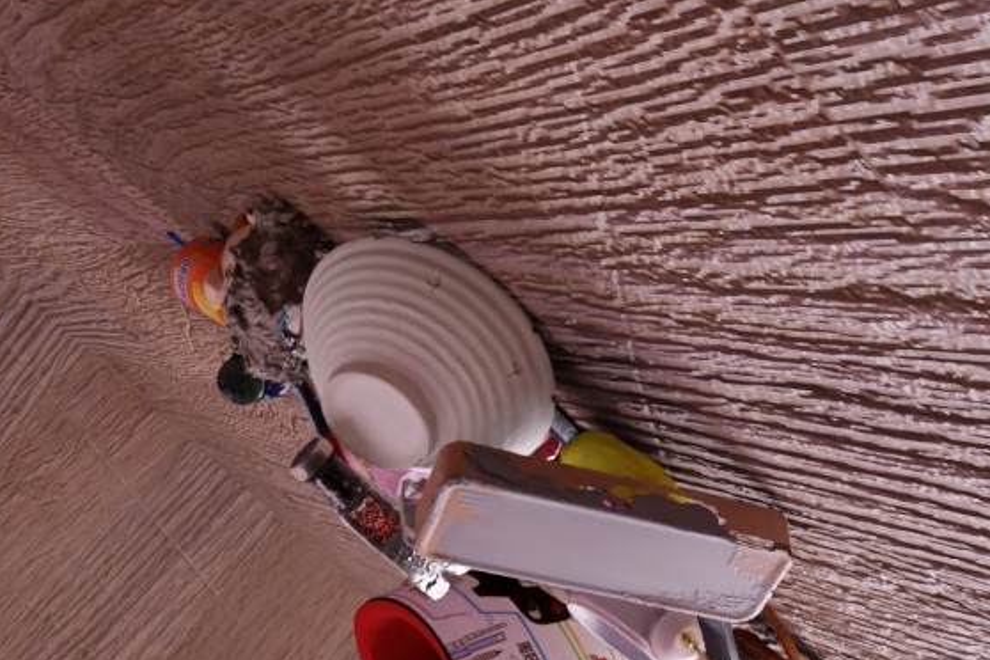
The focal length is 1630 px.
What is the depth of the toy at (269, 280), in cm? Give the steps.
Edges: (286, 201), (256, 379)
True size ≈ 13.1 cm
Size in the image = sqrt((286 - 256)^2 + (379 - 201)^2) = 181 px
Depth = focal length * true size / size in the image = 1630 * 13.1 / 181 = 118.0 cm
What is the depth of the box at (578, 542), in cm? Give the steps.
Edges: (421, 494), (785, 574)
True size ≈ 22.2 cm
Size in the image = sqrt((785 - 421)^2 + (574 - 494)^2) = 373 px
Depth = focal length * true size / size in the image = 1630 * 22.2 / 373 = 97.0 cm
